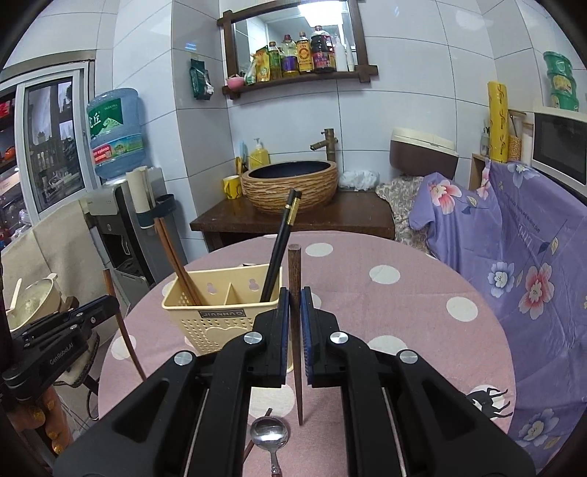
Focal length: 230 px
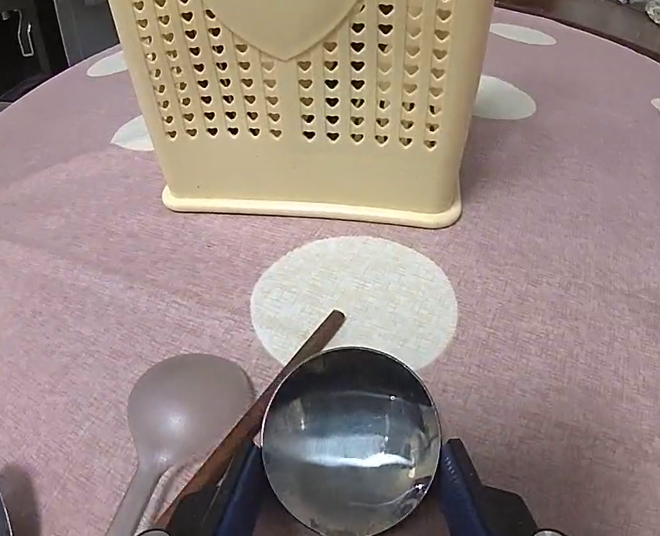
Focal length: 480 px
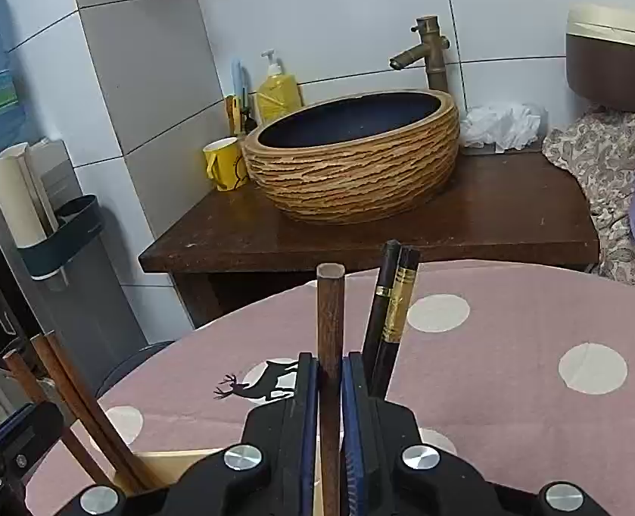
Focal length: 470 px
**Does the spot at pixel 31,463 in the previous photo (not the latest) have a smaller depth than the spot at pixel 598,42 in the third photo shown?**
yes

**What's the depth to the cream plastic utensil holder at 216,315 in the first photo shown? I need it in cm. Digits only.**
22.2

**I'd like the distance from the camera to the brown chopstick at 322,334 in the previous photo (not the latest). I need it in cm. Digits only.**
15.3

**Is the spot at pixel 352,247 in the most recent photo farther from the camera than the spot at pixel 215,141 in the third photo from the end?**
no

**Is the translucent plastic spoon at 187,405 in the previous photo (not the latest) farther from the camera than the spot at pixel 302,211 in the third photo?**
no

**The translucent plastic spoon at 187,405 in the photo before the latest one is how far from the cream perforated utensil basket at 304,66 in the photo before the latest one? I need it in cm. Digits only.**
11.7

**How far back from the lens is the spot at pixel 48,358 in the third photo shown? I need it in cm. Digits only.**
20.3

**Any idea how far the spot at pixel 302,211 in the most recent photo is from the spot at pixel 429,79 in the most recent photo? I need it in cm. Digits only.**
40.1

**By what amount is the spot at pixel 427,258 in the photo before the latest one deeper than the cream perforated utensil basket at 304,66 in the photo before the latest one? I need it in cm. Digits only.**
2.5

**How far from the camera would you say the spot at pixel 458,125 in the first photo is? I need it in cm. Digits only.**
77.9

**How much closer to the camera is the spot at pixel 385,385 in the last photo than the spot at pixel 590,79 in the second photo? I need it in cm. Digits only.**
12.9

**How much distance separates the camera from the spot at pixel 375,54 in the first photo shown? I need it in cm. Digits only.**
74.0

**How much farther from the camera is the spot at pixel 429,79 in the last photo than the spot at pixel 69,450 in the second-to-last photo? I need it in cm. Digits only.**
75.3

